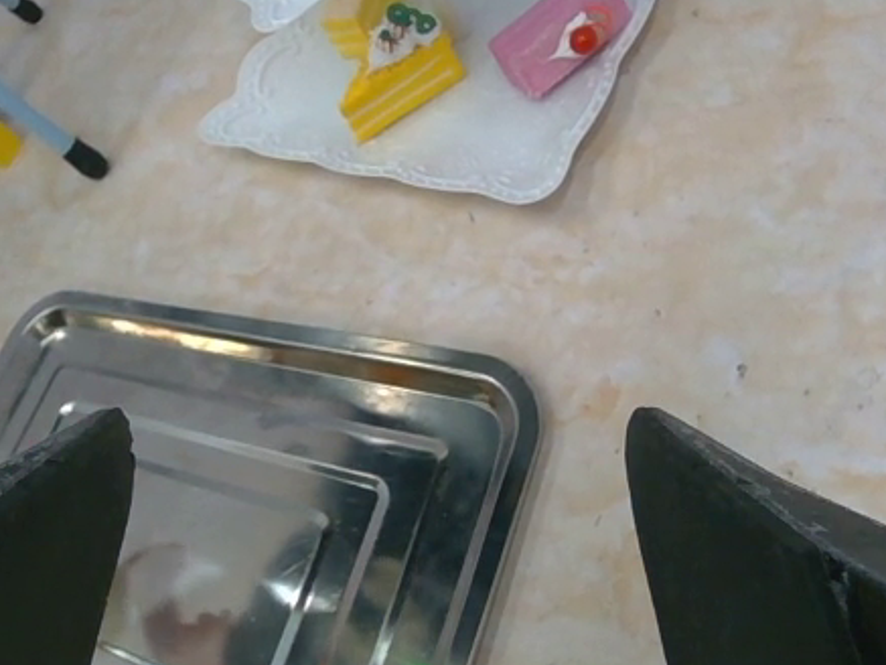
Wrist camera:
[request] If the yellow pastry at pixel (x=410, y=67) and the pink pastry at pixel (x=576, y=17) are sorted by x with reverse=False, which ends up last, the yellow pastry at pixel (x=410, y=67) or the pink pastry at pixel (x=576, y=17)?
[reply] The pink pastry.
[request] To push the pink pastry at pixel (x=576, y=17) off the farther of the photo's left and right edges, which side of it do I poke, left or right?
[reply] Right.
